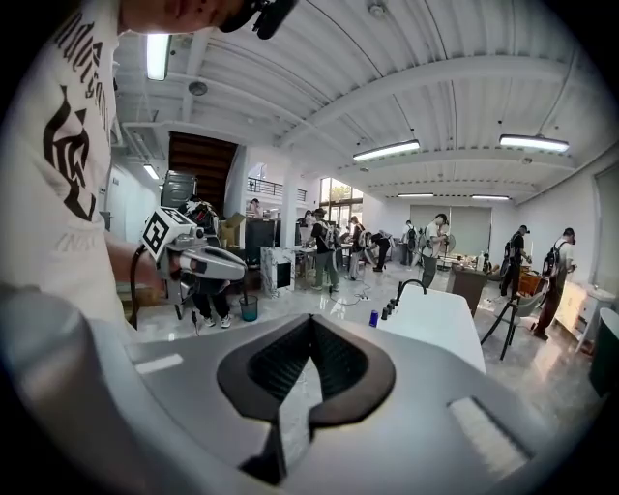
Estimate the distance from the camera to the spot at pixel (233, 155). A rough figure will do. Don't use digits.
Two hundred sixty-five centimetres
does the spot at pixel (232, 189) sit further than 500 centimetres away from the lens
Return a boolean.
False
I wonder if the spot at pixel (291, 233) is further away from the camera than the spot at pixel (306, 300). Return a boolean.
True
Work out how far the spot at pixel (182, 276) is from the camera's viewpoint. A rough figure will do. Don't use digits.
Twenty-one centimetres
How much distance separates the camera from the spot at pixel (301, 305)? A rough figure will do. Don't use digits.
Two hundred twenty centimetres
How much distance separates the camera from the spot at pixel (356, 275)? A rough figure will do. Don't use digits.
Three hundred forty-nine centimetres
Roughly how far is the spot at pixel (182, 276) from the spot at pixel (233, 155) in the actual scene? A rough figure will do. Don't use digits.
Three hundred forty-nine centimetres
